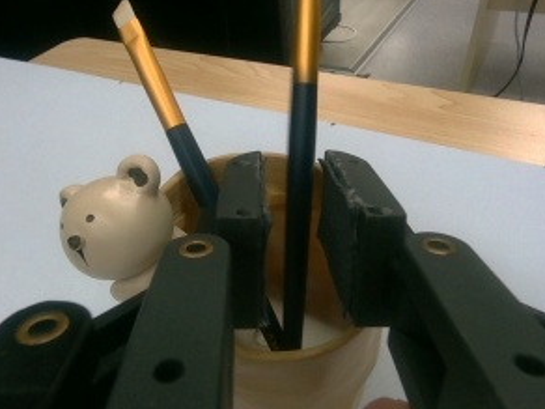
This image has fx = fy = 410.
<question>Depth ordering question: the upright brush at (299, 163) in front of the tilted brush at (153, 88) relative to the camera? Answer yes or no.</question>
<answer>yes</answer>
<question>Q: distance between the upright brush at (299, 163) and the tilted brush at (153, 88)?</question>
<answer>0.05 m</answer>
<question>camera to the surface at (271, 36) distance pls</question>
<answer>1.41 m</answer>
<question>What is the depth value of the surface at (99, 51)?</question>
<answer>0.46 m</answer>
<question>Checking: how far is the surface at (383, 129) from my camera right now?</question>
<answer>0.30 m</answer>
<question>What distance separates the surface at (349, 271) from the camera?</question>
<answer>0.08 m</answer>
